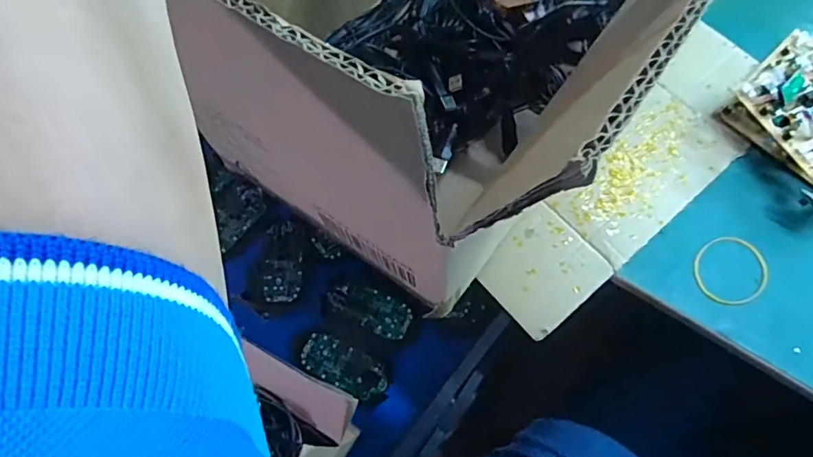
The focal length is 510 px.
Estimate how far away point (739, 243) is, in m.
0.414
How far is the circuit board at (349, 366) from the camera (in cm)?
56.4
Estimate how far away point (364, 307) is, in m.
0.574
